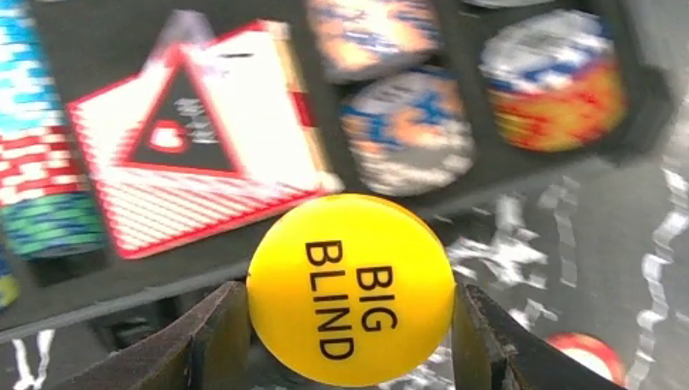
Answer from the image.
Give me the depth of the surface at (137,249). Roughly 0.245 metres.
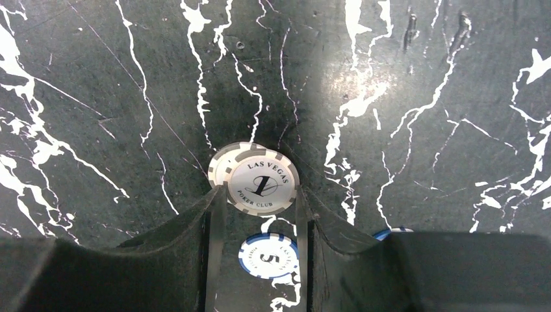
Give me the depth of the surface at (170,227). Roughly 0.090 metres.
